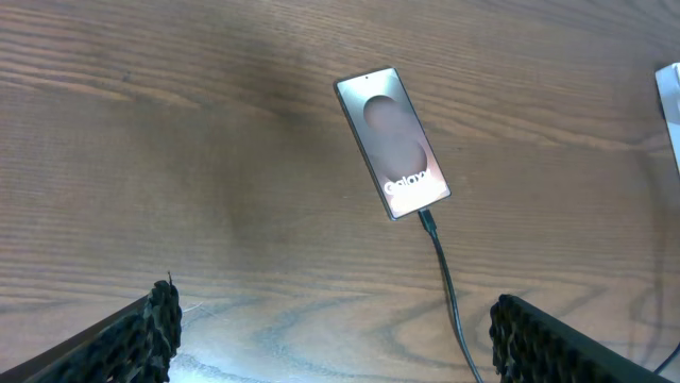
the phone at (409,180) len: 16 centimeters
